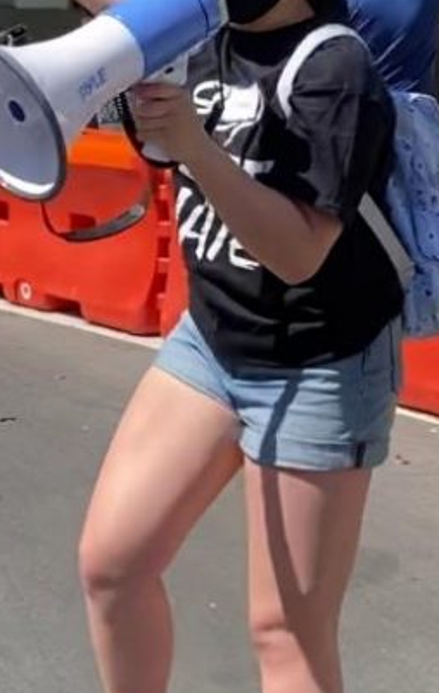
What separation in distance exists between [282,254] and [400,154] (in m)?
0.41

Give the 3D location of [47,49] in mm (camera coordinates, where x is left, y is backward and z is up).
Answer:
(241, -2459, 417)

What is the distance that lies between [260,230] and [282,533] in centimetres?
58

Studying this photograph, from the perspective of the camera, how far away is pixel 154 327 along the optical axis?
28.5 feet

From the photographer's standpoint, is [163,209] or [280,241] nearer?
[280,241]

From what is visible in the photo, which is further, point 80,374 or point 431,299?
point 80,374

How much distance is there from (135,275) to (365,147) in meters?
5.99

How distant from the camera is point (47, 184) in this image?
8.29ft

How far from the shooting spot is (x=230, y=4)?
2.75 m

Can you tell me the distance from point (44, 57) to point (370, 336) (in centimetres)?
84

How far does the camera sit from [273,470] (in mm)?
2960

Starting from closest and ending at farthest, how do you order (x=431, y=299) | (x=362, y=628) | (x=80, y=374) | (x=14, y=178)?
(x=14, y=178) → (x=431, y=299) → (x=362, y=628) → (x=80, y=374)

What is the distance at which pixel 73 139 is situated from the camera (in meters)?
2.45

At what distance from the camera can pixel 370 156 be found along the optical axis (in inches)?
110

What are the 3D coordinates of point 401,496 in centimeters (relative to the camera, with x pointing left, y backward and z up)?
(-63, -613, -52)

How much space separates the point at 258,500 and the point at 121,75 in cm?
86

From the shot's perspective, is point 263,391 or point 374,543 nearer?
point 263,391

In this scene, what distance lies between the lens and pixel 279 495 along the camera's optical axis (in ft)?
9.72

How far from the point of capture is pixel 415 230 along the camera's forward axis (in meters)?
3.01

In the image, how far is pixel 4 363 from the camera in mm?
8086

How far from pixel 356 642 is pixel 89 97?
103 inches

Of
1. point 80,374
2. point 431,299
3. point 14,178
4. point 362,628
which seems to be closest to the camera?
point 14,178

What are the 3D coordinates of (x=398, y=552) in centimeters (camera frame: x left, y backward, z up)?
(-56, -552, -64)
